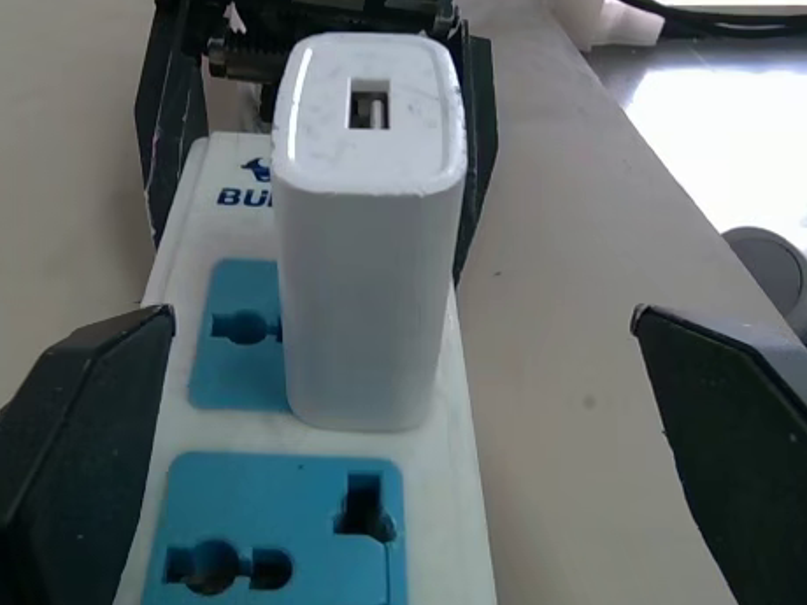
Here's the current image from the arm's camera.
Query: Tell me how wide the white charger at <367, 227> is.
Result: 0.9 inches
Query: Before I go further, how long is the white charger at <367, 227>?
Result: 2.5 inches
